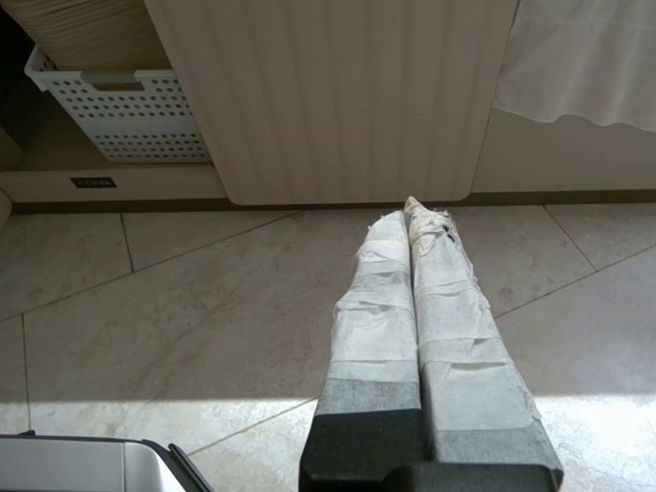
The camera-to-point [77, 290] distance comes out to 87.0 cm.
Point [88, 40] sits 71.7 cm from the camera.
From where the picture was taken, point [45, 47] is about 73.6 cm away.
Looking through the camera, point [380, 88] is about 63.1 cm away.
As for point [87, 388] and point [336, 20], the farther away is point [87, 388].
